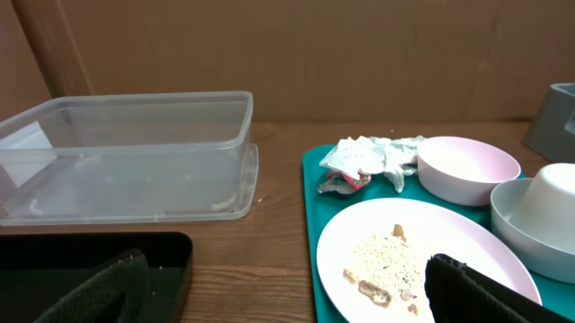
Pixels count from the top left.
Would a 13 cm advance of the TCP along its approach vector fall short of the teal tray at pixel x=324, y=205? Return a boolean.

True

The white plate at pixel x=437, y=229 is how far from the camera?

Approx. 31.4 cm.

Is the white plate to the gripper's left or to its right?

Right.

